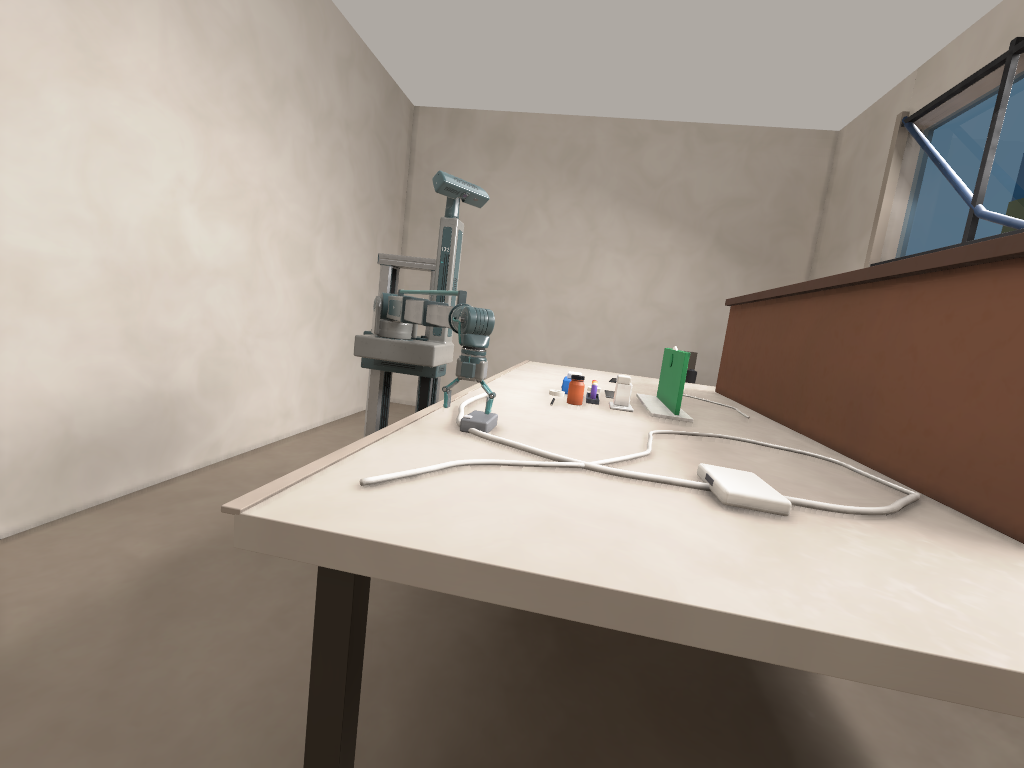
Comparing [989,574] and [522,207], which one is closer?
[989,574]

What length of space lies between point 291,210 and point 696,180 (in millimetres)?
3456

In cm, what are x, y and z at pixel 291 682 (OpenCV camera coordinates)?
(-59.1, 80.0, 126.0)

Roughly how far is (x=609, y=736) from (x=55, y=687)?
138.8 cm

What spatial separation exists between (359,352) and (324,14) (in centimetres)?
267.0

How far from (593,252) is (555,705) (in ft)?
12.97

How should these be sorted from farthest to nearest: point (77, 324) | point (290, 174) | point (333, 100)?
1. point (333, 100)
2. point (290, 174)
3. point (77, 324)

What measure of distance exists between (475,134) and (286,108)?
212.6 centimetres

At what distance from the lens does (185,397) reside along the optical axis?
2.46 meters

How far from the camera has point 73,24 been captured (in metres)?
1.73

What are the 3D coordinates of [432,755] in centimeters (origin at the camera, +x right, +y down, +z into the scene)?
(-18.7, 87.2, 110.3)

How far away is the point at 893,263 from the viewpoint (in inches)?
51.51

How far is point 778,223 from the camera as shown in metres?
4.25

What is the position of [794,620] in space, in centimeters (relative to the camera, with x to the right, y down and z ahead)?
(31.2, 26.1, 51.9)

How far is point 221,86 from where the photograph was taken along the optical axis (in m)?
2.40

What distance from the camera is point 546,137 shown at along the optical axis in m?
4.49

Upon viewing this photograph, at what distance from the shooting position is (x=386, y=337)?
1947mm

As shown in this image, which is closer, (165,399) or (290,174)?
(165,399)

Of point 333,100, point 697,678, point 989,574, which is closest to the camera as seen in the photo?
point 989,574

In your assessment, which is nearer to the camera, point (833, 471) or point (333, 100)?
point (833, 471)

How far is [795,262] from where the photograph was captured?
4262 mm

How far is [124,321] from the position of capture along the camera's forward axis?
2.08 metres

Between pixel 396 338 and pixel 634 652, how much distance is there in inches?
57.02
